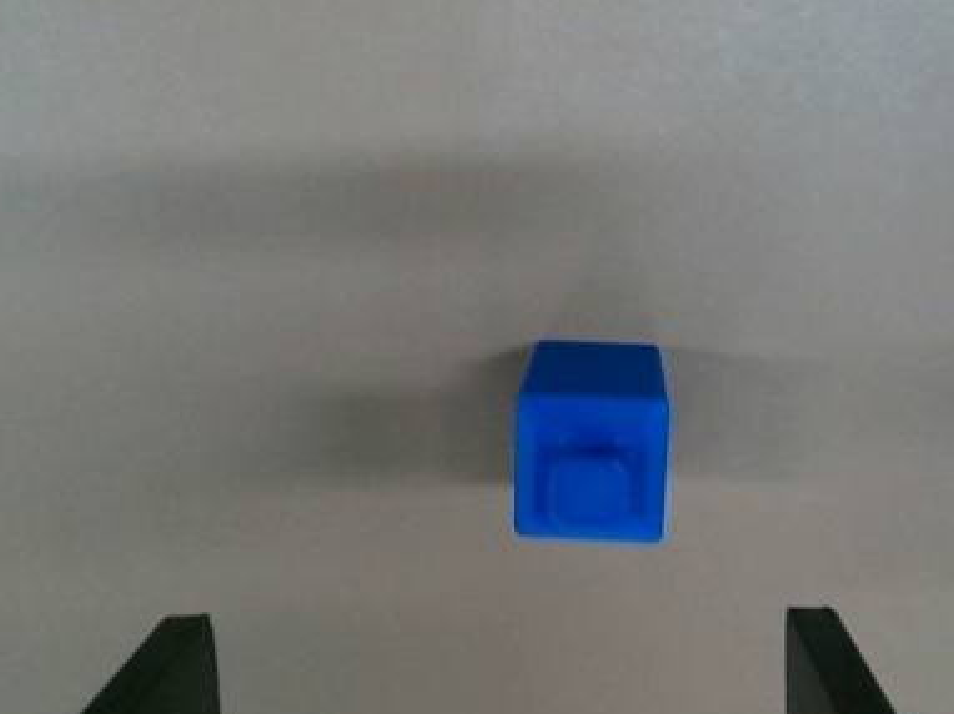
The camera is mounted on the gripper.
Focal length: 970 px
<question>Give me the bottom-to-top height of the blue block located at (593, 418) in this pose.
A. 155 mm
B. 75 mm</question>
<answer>B</answer>
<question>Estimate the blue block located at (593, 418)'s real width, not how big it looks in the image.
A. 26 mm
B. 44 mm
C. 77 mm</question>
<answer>B</answer>
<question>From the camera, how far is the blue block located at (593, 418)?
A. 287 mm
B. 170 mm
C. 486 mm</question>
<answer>A</answer>
